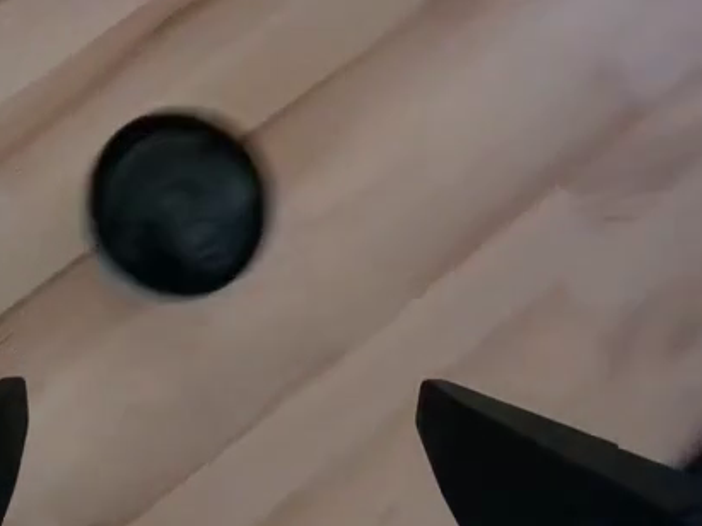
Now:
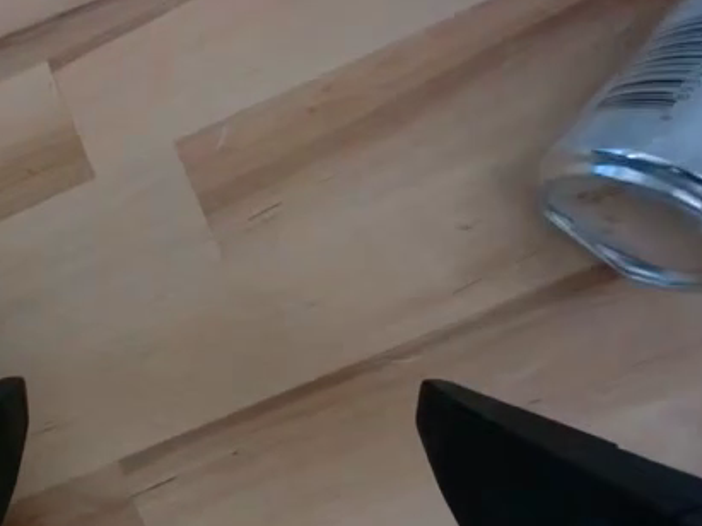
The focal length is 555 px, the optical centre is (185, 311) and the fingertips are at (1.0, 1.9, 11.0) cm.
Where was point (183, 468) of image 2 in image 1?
[16, 326]
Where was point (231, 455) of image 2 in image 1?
[44, 310]
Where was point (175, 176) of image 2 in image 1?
out of view
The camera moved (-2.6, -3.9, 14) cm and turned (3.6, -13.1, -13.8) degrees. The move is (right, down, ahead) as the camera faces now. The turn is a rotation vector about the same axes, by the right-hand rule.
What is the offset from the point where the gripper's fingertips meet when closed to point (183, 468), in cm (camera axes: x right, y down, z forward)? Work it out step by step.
In image 1: (16, 326)
Lens distortion: small
Without the rotation = (16, 326) rotated by (-3.6, 13.1, 13.8) degrees = (144, 335)
Parallax in y = 335 − 468 = -133 px
Pixels from centre = 335 − 311 = 24 px
Depth = (focal length × move down − pixels from centre × move ahead) ÷ parallax = (555 × (-3.9) − 24 × 14) ÷ (-133) = (-2164.5 − 336) ÷ (-133) = -2500.5 ÷ (-133) = 18.8 cm
Right of the camera = (x − centre x) × depth ÷ focal length = (183 − 185) × 18.8 ÷ 555 = -0.1 cm
Down from the camera = (y − centre y) × depth ÷ focal length = (468 − 311) × 18.8 ÷ 555 = 5.3 cm
From the fingertips = (right, down, depth) − fingertips = (-0.1, 5.3, 18.8) − (1.0, 1.9, 11.0) = (-1.1, 3.4, 7.8) cm
Between the fingers? no
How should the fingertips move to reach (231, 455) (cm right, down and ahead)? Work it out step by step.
In image 1: (44, 310)
Lens distortion: small
Without the rotation = (44, 310) rotated by (-3.6, 13.1, 13.8) degrees = (173, 327)
Parallax in y = 327 − 455 = -128 px
Pixels from centre = 327 − 311 = 16 px
Depth = (focal length × move down − pixels from centre × move ahead) ÷ parallax = (555 × (-3.9) − 16 × 14) ÷ (-128) = (-2164.5 − 224) ÷ (-128) = -2388.5 ÷ (-128) = 18.7 cm
Right of the camera = (x − centre x) × depth ÷ focal length = (231 − 185) × 18.7 ÷ 555 = 1.5 cm
Down from the camera = (y − centre y) × depth ÷ focal length = (455 − 311) × 18.7 ÷ 555 = 4.9 cm
From the fingertips = (right, down, depth) − fingertips = (1.5, 4.9, 18.7) − (1.0, 1.9, 11.0) = (0.5, 3.0, 7.7) cm
Between the fingers? no
